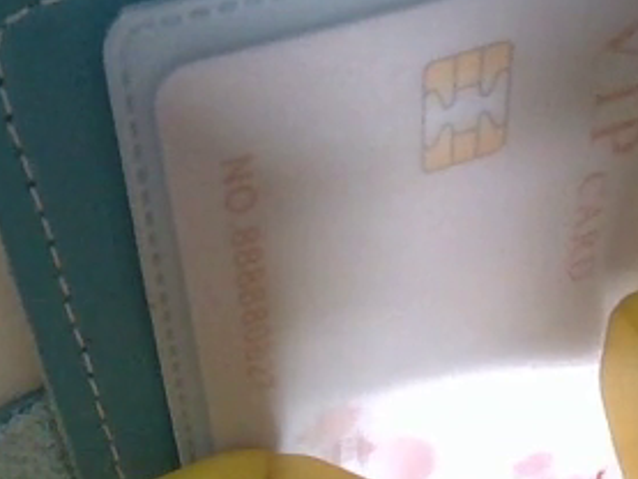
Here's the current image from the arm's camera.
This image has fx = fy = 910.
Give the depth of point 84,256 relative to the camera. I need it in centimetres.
It's roughly 7.4 centimetres from the lens.
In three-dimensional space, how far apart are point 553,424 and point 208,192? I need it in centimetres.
approx 6.1 centimetres
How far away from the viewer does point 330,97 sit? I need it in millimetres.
74 millimetres, roughly.
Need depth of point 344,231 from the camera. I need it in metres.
I'd say 0.082 metres.
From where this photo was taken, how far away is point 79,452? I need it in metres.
0.086 metres, roughly.
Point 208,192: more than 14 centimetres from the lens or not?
nope
